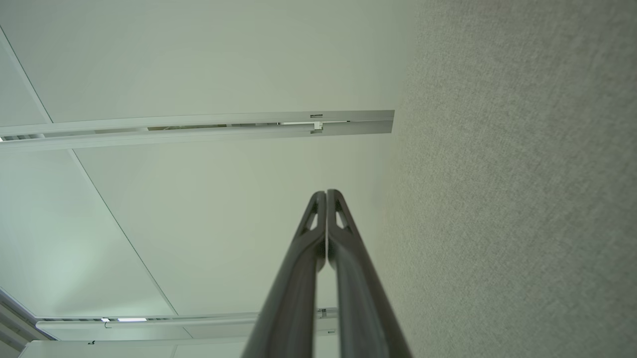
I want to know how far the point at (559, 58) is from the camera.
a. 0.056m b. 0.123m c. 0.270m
b.
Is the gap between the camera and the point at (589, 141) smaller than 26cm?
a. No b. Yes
b.
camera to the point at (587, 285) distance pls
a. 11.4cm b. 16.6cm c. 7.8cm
a.
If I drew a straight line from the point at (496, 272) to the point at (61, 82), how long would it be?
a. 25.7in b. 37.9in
b.
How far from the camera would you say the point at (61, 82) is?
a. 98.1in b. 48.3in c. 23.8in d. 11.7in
c.
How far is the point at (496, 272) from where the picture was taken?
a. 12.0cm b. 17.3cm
b.
